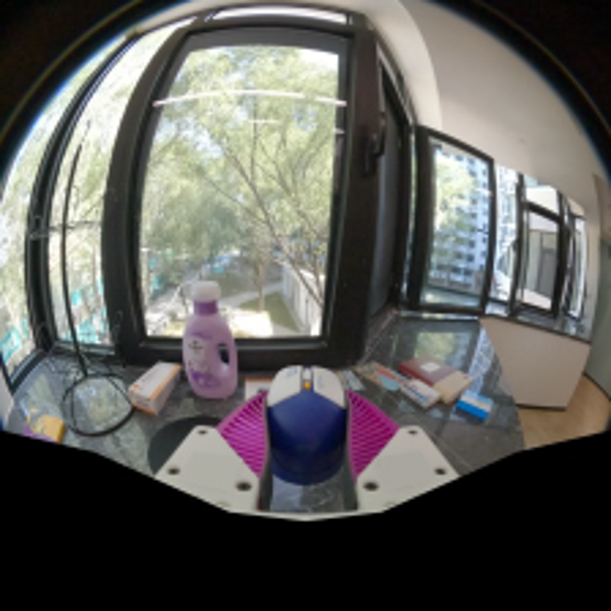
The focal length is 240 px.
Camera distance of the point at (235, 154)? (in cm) ~50.1 centimeters
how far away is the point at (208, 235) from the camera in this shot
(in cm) ~55.8 centimeters
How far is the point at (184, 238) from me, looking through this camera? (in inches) ~21.4 inches
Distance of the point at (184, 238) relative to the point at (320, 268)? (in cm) ~38.1 centimeters
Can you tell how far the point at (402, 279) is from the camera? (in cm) ~127.4 centimeters
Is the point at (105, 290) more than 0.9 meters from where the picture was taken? no
